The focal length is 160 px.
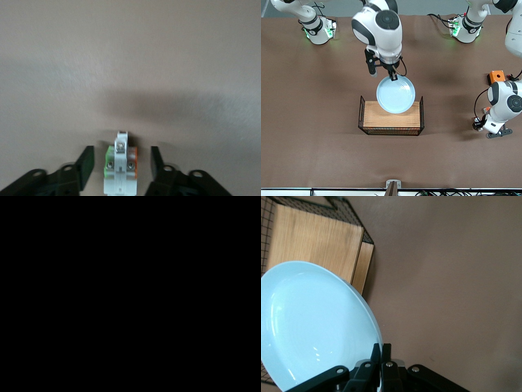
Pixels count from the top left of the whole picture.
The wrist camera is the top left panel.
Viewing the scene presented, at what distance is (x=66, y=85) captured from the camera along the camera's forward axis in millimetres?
170

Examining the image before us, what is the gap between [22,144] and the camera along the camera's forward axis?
0.576ft

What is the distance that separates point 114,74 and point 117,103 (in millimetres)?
31

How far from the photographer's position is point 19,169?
178 mm

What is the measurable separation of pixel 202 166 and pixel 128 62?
0.14 metres

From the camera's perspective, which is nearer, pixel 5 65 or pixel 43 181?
pixel 43 181

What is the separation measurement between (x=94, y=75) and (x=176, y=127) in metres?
0.10

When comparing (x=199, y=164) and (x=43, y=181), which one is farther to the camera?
(x=199, y=164)

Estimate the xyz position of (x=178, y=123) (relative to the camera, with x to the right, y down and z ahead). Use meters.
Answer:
(0.051, 0.026, 0.172)

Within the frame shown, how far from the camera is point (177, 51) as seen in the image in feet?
0.55

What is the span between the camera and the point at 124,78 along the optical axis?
6.66 inches

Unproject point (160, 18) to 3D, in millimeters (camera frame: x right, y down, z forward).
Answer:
(30, -85, 164)

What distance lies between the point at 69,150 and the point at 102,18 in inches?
5.84

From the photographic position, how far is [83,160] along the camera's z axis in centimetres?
12.9

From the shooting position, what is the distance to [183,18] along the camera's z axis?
16.4 cm

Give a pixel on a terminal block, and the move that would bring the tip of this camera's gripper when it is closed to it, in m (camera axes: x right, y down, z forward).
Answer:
(120, 171), offset (0.001, 0.002, -0.025)

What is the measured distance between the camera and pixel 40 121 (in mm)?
173
